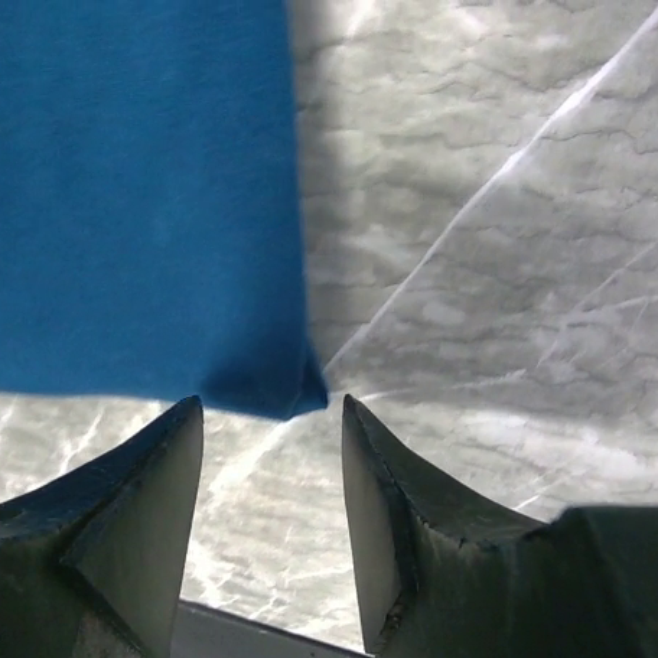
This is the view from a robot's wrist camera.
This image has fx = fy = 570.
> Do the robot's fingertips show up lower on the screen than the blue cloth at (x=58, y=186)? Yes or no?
Yes.
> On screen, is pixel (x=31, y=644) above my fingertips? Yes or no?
No.
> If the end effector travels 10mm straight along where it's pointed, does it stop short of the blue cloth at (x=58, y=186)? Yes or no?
yes
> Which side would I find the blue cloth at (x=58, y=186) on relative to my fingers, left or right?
The answer is left.
